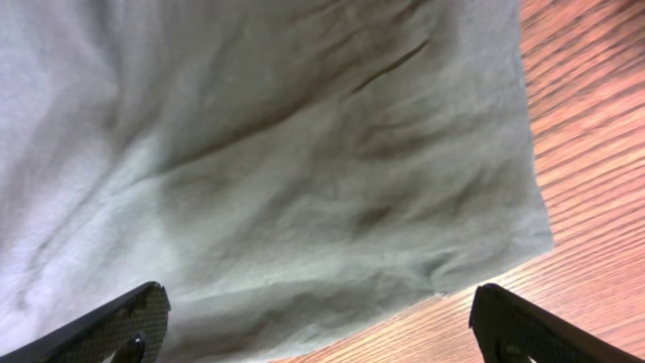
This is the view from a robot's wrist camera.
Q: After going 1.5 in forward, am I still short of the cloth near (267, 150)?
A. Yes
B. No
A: A
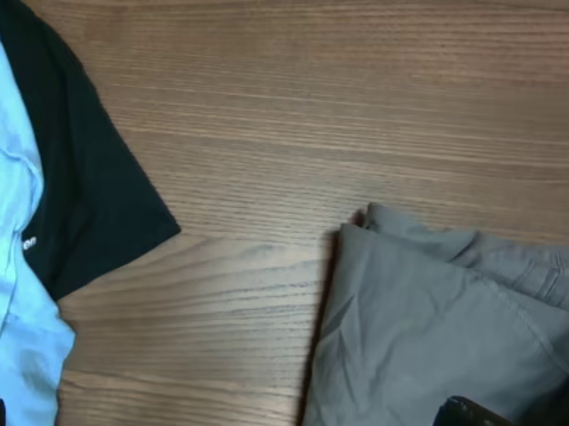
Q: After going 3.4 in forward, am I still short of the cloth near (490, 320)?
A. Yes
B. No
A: A
